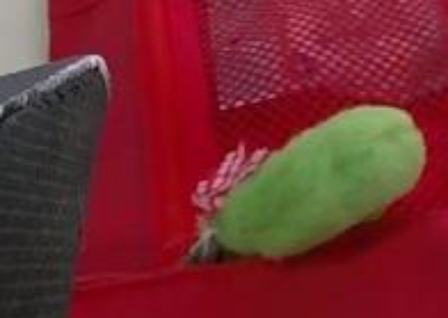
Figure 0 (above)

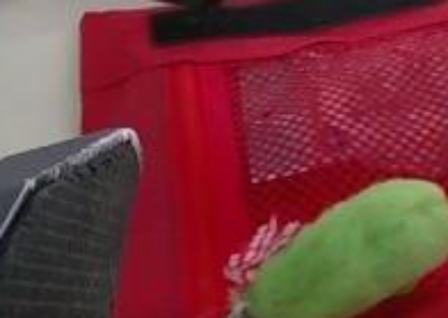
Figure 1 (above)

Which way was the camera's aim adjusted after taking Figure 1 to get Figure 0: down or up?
down
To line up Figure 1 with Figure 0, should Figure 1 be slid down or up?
up
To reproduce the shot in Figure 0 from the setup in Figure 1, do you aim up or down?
down
